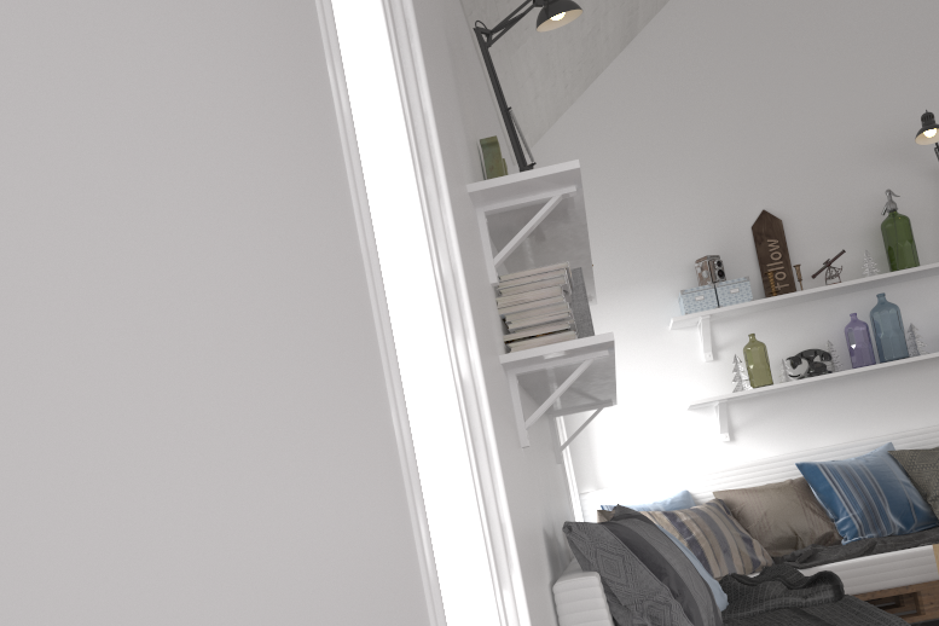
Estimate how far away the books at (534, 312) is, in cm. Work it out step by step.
Edges: (505, 320), (569, 304)
Actual size ~ 17.5 cm
Apparent size = sqrt((569 - 505)**2 + (320 - 304)**2) = 66 px
Focal length ~ 1070 px
Distance from the camera = focal length * actual size / apparent size = 1070 * 17.5 / 66 = 283.7 cm
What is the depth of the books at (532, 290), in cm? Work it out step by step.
Edges: (495, 299), (568, 283)
Actual size ~ 19.8 cm
Apparent size = sqrt((568 - 495)**2 + (299 - 283)**2) = 75 px
Distance from the camera = focal length * actual size / apparent size = 1070 * 19.8 / 75 = 282.5 cm
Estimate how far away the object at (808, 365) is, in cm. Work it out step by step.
Edges: (784, 367), (832, 358)
Actual size ~ 23.9 cm
Apparent size = sqrt((832 - 784)**2 + (367 - 358)**2) = 49 px
Distance from the camera = focal length * actual size / apparent size = 1070 * 23.9 / 49 = 521.9 cm
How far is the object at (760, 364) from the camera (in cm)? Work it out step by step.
Edges: (751, 333), (762, 386)
Actual size ~ 26.4 cm
Apparent size = sqrt((762 - 751)**2 + (386 - 333)**2) = 54 px
Distance from the camera = focal length * actual size / apparent size = 1070 * 26.4 / 54 = 523.1 cm
